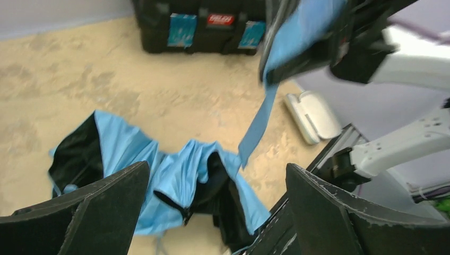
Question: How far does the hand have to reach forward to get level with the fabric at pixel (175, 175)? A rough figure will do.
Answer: Looks like 10 centimeters.

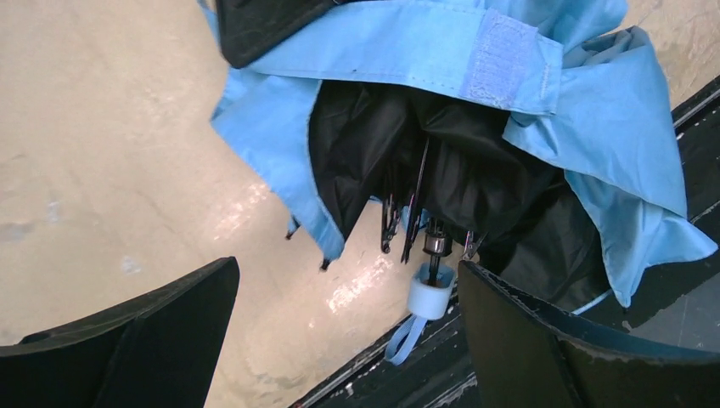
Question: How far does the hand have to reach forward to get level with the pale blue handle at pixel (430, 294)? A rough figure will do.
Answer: Looks like 4 centimeters.

